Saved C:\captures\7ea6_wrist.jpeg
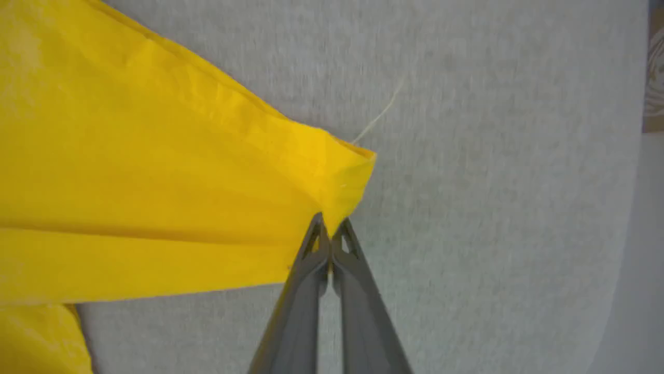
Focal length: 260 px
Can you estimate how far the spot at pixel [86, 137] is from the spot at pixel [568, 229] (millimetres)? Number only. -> 272
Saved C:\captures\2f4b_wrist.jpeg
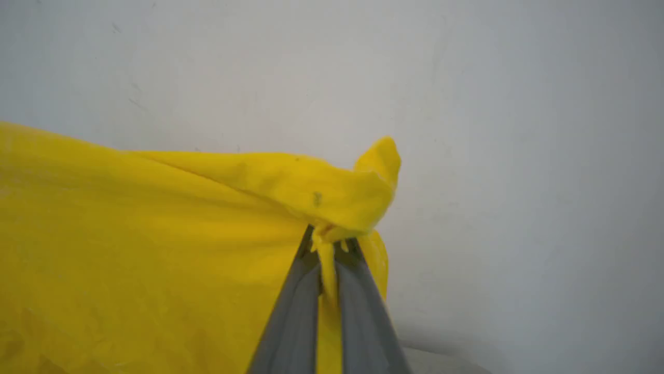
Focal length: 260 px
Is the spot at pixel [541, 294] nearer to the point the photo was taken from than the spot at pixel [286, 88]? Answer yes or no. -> No
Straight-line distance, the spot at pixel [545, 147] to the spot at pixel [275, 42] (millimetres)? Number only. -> 340
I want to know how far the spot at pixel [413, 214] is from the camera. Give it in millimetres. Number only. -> 366
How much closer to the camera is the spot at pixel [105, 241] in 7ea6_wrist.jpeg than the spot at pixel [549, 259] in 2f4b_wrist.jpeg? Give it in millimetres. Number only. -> 243
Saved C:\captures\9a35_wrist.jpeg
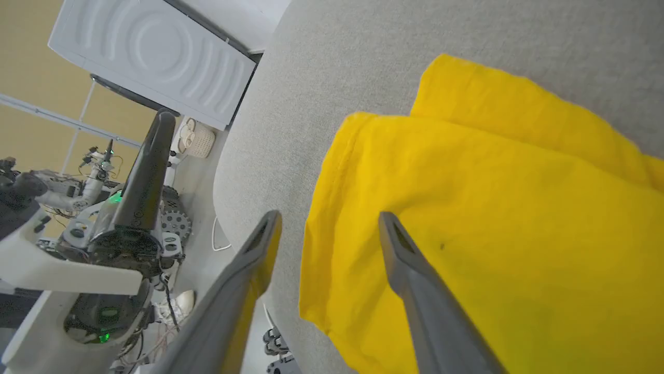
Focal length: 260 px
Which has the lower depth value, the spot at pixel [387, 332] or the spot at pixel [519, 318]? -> spot at pixel [519, 318]
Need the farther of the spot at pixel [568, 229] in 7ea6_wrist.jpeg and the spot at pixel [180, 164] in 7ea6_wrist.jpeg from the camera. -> spot at pixel [568, 229] in 7ea6_wrist.jpeg
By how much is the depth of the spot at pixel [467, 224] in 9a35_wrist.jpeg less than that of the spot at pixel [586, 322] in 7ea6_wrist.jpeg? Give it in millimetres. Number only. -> 26
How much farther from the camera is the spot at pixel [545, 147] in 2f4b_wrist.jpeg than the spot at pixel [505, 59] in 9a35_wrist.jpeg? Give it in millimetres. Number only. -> 155
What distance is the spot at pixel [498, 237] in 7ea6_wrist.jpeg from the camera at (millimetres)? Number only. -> 145
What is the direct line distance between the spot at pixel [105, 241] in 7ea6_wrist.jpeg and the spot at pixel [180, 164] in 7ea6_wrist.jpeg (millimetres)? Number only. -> 59
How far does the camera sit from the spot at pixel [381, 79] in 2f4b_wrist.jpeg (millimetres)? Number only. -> 288
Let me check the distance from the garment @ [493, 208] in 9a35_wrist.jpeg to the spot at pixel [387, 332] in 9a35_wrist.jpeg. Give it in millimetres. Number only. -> 89
